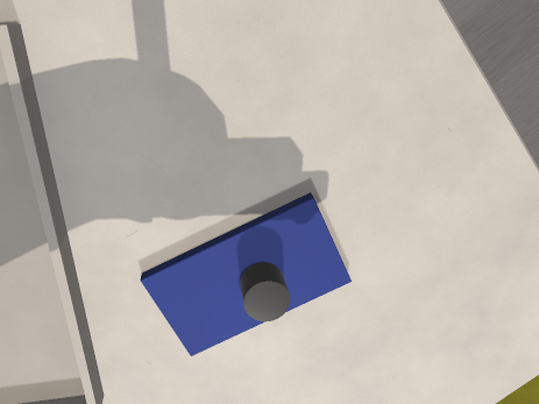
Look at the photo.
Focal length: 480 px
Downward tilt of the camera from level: 67°
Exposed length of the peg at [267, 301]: 2cm
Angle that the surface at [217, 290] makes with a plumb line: 90°
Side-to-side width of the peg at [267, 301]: 3cm
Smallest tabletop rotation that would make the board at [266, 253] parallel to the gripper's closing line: 26°
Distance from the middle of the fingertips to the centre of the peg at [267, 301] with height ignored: 4cm
